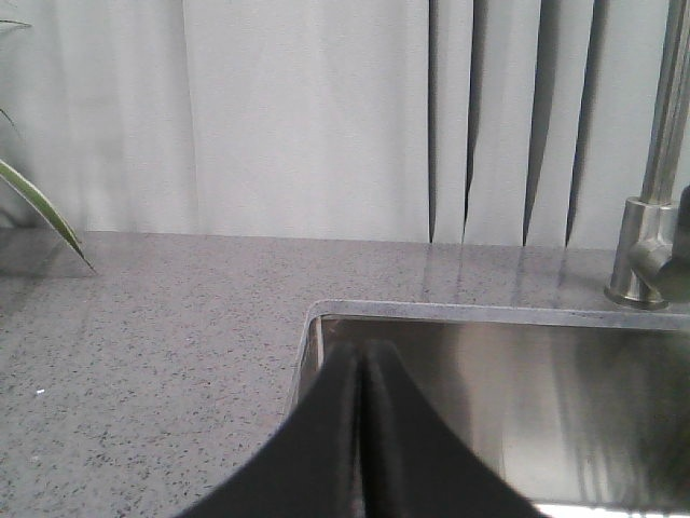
Is it the spot at pixel column 22, row 278 or the spot at pixel column 126, row 334 that's closer to the camera?
a: the spot at pixel column 126, row 334
b: the spot at pixel column 22, row 278
a
24 cm: is the spot at pixel column 380, row 48 farther than that from the camera?
a: Yes
b: No
a
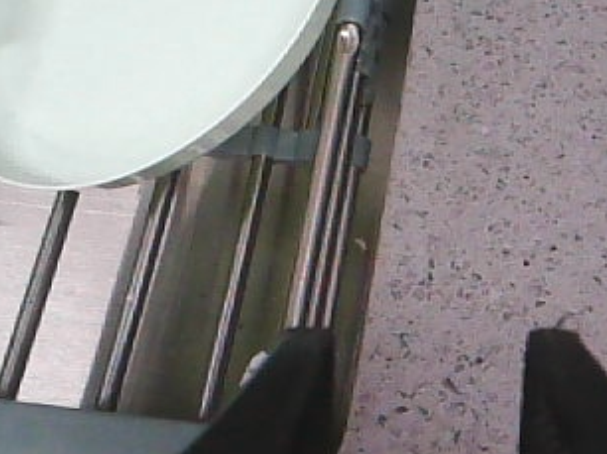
Is it the spot at pixel column 506, row 163 or the spot at pixel column 316, row 341 that's closer to the camera?
a: the spot at pixel column 506, row 163
b: the spot at pixel column 316, row 341
b
30 cm: is the spot at pixel column 266, row 30 farther than that from the camera?
a: Yes
b: No
a
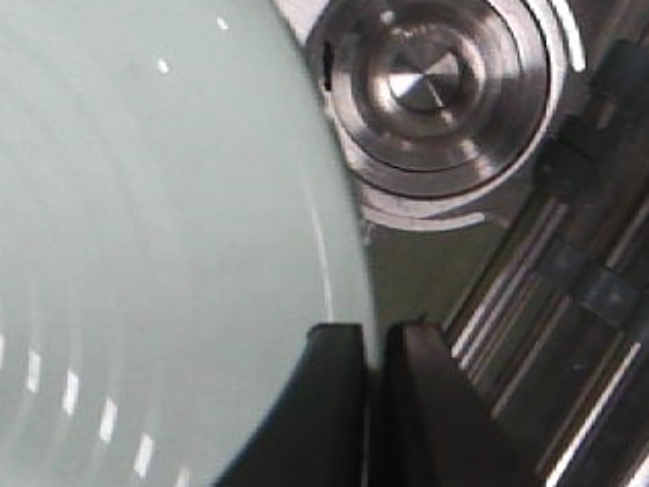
20 cm: is the spot at pixel column 249, row 360 farther than that from the camera?
a: No
b: Yes
a
